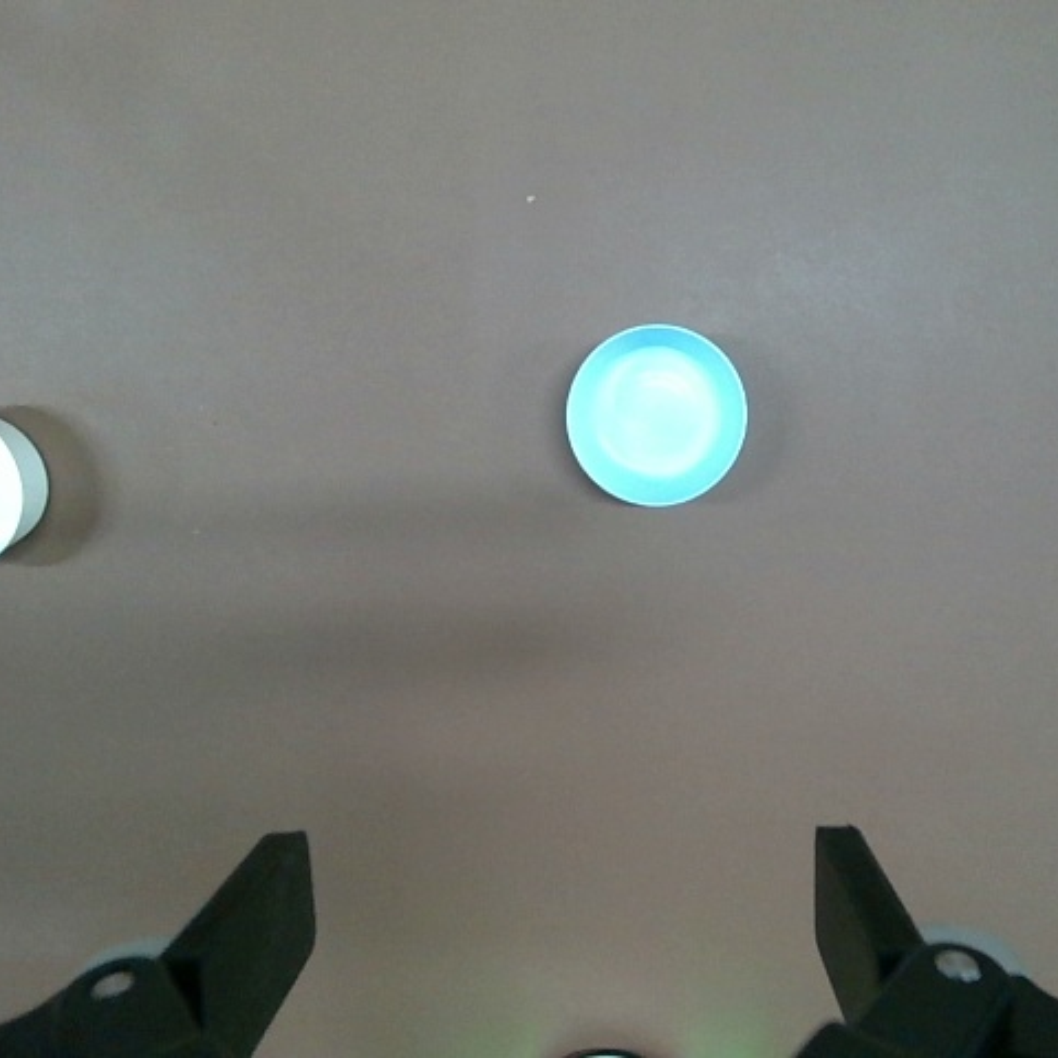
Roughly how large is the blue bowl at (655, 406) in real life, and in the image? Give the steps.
Actual size ≈ 12.2 cm
Opposite edges: (656, 325), (656, 505)
Apparent size = 505 − 325 = 180 px
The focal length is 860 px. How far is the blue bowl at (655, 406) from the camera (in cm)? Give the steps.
Depth = focal length × actual size / apparent size = 860 × 12.2 / 180 = 58.3 cm
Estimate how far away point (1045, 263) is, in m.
0.58
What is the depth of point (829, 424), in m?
0.60
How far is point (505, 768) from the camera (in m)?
0.66
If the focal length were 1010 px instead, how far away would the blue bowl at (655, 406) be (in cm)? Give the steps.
Depth = focal length × actual size / apparent size = 1010 × 12.2 / 180 = 68.5 cm
